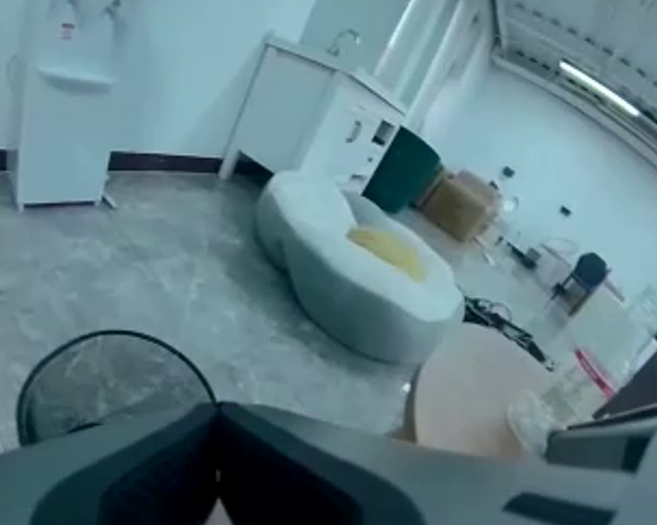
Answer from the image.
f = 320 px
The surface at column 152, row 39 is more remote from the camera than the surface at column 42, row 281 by 36.1 centimeters.
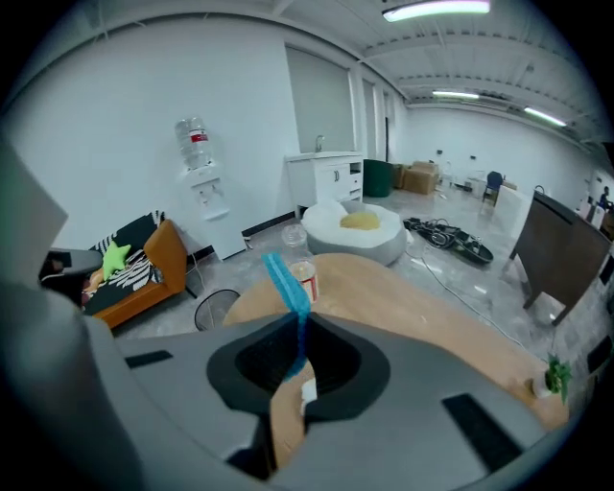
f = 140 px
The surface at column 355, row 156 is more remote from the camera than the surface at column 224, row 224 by 49.1 centimeters.
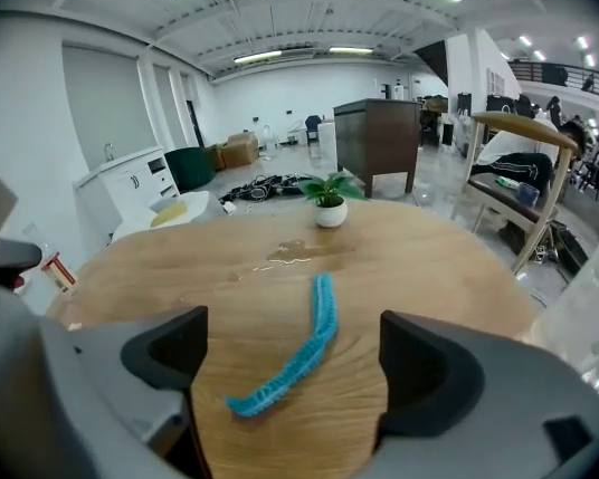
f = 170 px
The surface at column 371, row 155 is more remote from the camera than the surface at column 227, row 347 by 94.6 centimeters.
